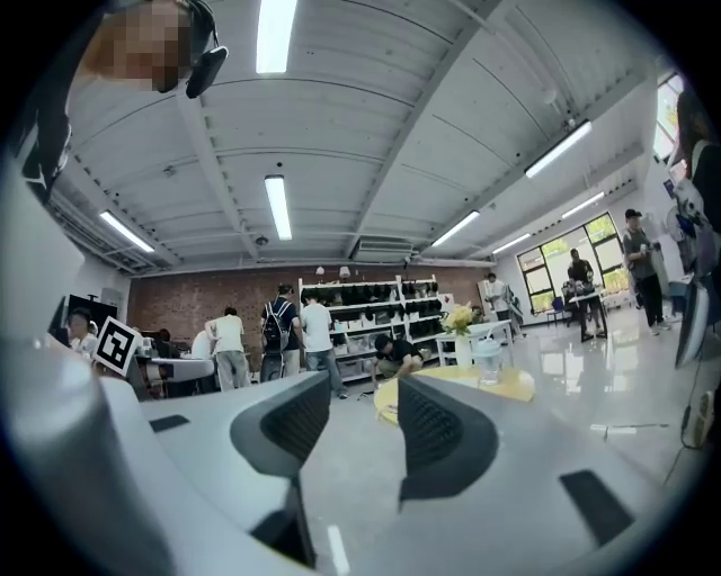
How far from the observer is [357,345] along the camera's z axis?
9.461ft

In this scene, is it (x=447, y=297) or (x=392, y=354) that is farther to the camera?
(x=447, y=297)

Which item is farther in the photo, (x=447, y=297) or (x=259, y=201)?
(x=447, y=297)

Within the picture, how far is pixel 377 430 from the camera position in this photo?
1.418m

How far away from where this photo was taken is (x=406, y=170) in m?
1.947

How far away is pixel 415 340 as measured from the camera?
10.915ft

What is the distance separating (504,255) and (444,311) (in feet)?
10.346

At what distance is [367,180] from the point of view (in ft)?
6.794

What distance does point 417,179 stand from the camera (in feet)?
6.927

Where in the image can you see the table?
(512, 386)

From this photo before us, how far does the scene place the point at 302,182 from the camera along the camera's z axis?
1.927 metres

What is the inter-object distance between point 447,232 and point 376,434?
332.3 cm

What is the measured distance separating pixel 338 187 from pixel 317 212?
613 mm

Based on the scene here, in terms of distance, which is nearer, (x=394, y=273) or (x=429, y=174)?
(x=429, y=174)

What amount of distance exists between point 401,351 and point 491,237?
4140 millimetres

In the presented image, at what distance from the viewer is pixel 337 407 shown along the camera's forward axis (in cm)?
200.4

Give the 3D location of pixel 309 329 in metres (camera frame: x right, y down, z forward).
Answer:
(-0.782, 0.570, 2.343)

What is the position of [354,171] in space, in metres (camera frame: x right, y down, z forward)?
(-0.117, -1.502, 1.892)
